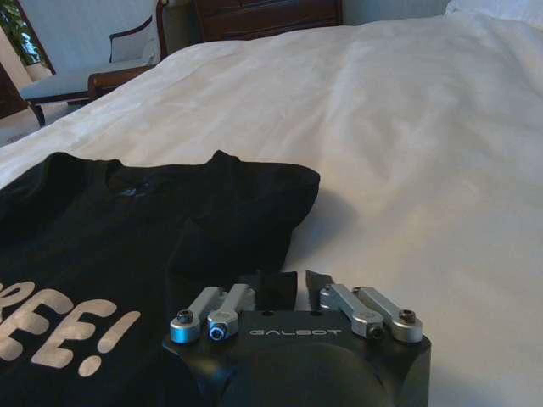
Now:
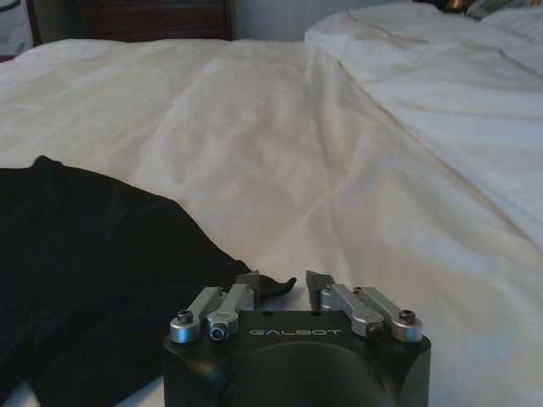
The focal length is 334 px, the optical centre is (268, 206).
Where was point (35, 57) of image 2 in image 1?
[174, 62]
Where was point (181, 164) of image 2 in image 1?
[376, 155]
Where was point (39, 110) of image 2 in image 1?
[194, 107]
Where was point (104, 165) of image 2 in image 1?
[283, 159]
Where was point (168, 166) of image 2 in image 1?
[361, 159]
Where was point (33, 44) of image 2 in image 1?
[161, 56]
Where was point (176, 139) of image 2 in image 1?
[356, 127]
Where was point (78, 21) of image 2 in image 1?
[196, 31]
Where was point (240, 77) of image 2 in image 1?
[401, 55]
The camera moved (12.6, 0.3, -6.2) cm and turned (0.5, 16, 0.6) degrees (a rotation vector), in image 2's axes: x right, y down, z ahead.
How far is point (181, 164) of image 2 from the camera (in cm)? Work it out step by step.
Match in image 1: (376, 155)
Lens distortion: small
Corrected for the turn = (376, 155) rotated by (-0.5, -16, -0.6) degrees = (279, 160)
Parallax in x = 279 − 181 = 98 px
Pixels from centre = 279 − 268 = 11 px
Depth = (focal length × move right − pixels from centre × move ahead) / parallax = (334 × 12.6 − 11 × (-6.2)) / 98 = (4208.4 − (-68.2)) / 98 = 4276.6 / 98 = 43.6 cm
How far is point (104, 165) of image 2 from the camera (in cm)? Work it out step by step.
Match in image 1: (283, 159)
Lens distortion: small
Corrected for the turn = (283, 159) rotated by (-0.5, -16, -0.6) degrees = (188, 161)
Parallax in x = 188 − 104 = 84 px
Pixels from centre = 188 − 268 = -80 px
Depth = (focal length × move right − pixels from centre × move ahead) / parallax = (334 × 12.6 − (-80) × (-6.2)) / 84 = (4208.4 − 496) / 84 = 3712.4 / 84 = 44.2 cm
